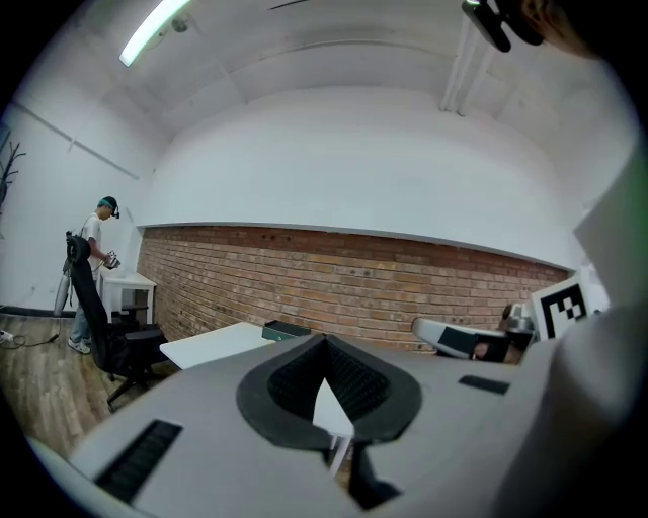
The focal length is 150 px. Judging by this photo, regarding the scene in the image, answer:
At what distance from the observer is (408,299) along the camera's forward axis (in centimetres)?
83.6

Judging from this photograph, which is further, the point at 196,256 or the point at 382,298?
the point at 196,256

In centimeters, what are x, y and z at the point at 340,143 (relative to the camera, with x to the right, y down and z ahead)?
(11.7, -81.5, 91.9)

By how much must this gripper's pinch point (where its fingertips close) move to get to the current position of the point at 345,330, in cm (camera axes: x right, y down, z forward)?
(12.2, 37.4, 75.3)

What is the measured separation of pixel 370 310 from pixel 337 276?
28.0cm

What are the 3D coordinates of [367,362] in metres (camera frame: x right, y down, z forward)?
(0.022, 0.052, 0.067)

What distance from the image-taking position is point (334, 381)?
0.090 m

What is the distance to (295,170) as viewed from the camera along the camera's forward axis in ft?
3.093

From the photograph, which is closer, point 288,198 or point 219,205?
point 288,198

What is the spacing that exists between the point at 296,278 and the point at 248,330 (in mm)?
445

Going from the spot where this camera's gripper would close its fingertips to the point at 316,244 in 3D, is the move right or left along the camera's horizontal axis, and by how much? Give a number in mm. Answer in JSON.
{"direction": "left", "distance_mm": 57}

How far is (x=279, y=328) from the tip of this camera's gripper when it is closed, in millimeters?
822

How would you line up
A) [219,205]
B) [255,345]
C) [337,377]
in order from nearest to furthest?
[337,377] → [255,345] → [219,205]

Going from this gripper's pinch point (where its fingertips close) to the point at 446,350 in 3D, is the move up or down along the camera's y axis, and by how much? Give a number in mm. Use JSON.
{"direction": "down", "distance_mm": 33}

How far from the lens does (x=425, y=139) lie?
78.8cm

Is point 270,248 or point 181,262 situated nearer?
point 270,248

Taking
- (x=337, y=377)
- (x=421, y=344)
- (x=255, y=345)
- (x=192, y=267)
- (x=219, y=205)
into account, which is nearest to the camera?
(x=337, y=377)

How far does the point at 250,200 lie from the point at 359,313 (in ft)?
3.375

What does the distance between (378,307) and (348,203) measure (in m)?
0.630

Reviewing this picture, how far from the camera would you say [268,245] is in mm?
1040

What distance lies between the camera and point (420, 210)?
0.762 metres

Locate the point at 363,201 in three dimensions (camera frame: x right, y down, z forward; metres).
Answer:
(0.228, -0.328, 0.828)

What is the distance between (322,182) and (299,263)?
53.5cm

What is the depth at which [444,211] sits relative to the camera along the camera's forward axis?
734 mm

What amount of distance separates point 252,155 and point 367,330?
154.8 centimetres

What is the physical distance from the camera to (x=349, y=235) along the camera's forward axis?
96.0 cm

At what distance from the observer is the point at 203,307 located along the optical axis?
1.052 metres
